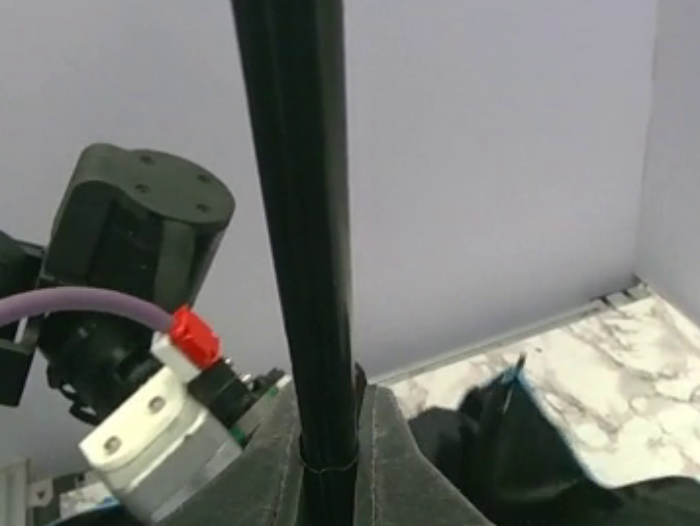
**Estimate the camera's range to point x=273, y=487.**
about 3.7 inches

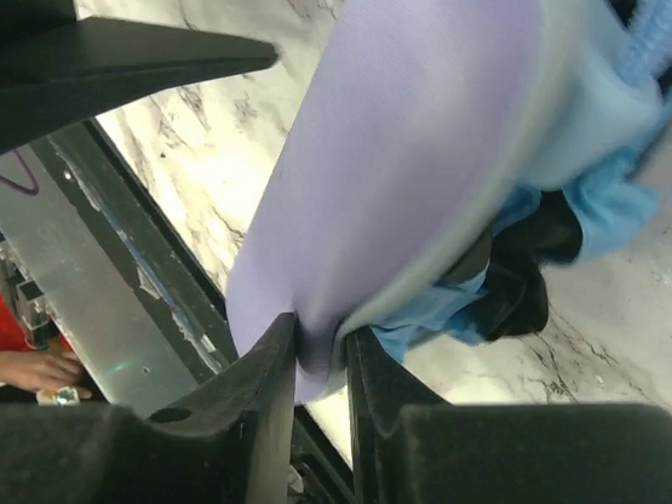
**Estimate the camera's range to point x=289, y=251.**
about 6.1 inches

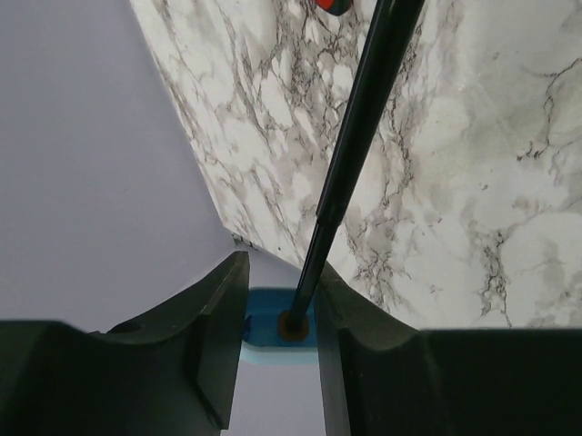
**Estimate the camera's range to point x=391, y=339.**
about 2.7 inches

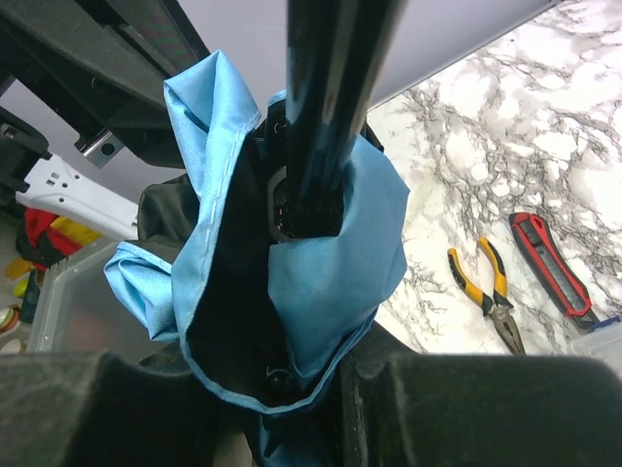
**Estimate the camera's range to point x=532, y=72.**
about 23.8 inches

